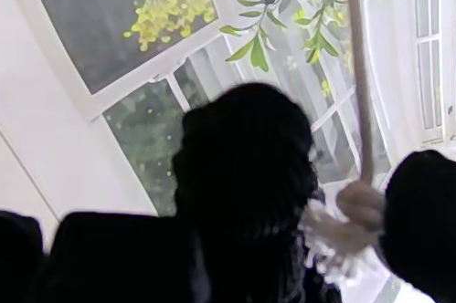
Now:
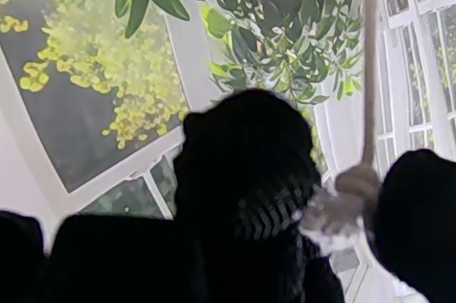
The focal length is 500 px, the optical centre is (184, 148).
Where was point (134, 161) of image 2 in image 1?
[157, 63]
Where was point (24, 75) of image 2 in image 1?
out of view
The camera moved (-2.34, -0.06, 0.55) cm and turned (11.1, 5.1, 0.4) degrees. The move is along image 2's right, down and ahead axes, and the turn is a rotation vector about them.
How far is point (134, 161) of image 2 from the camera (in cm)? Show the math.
Match in image 1: (157, 63)
Lens distortion: small
Corrected for the turn = (157, 63) rotated by (-11.1, -5.1, -0.4) degrees = (112, 161)
Parallax in x = 112 - 134 = -22 px
Pixels from centre = 112 - 184 = -72 px
Depth = (focal length · move right - pixels from centre · move ahead) / parallax = (500 · (-2.34) - (-72) · 0.55) / (-22) = (-1170 - (-39.6)) / (-22) = -1130.4 / (-22) = 51.4 cm
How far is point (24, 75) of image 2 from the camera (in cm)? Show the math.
Match in image 1: out of view, so can't triangulate
Depth by eye ≈ 41.9 cm
